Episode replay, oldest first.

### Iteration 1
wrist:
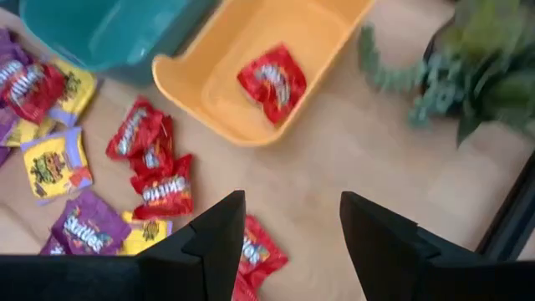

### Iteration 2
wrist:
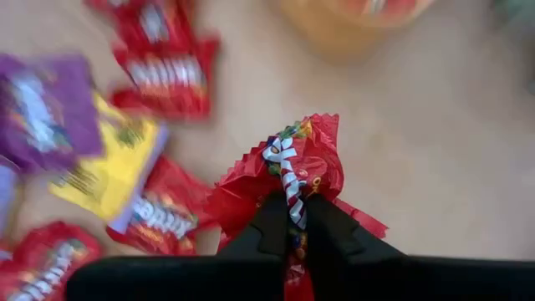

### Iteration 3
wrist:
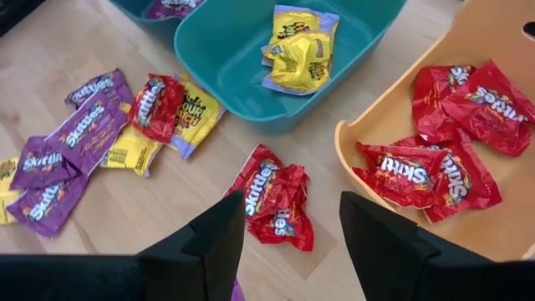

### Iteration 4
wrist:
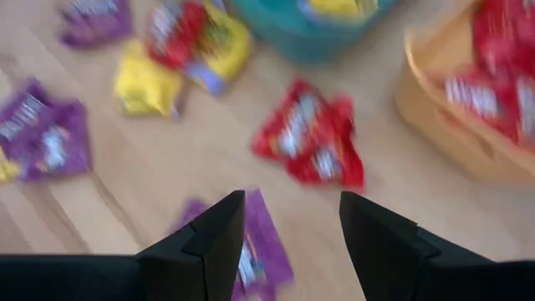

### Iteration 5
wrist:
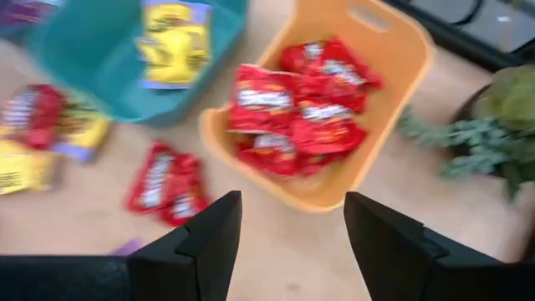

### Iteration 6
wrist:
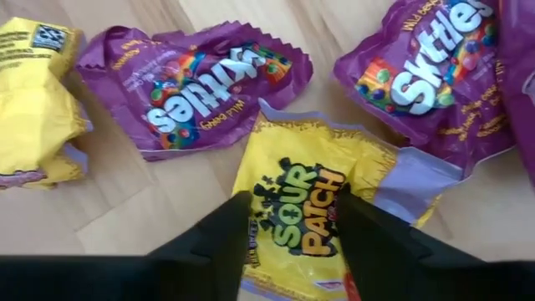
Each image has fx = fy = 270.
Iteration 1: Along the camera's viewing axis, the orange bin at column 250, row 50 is 32.3 cm out.
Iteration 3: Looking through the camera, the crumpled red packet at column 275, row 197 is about 25.4 cm away.
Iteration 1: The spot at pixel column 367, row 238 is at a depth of 8.2 cm.
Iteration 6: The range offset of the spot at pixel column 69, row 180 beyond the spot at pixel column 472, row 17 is 2.6 cm.
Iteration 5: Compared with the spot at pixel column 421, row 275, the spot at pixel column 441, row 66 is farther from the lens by 26.5 cm.
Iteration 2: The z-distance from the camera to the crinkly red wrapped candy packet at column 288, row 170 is 9.4 cm.
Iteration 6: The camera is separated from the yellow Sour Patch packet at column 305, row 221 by 9.2 cm.
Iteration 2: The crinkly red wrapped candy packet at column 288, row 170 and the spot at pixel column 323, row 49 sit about 15.1 cm from each other.
